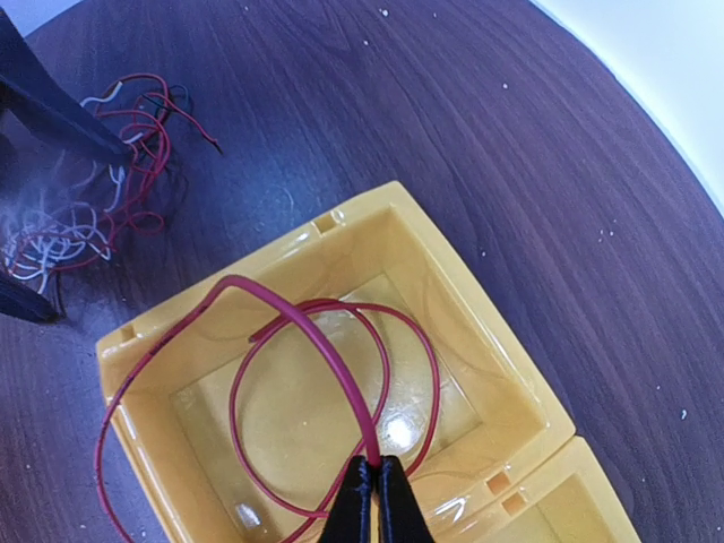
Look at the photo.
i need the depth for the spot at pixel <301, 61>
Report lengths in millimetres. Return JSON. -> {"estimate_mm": 282}
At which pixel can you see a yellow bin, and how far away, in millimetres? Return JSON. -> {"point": [481, 339], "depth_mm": 130}
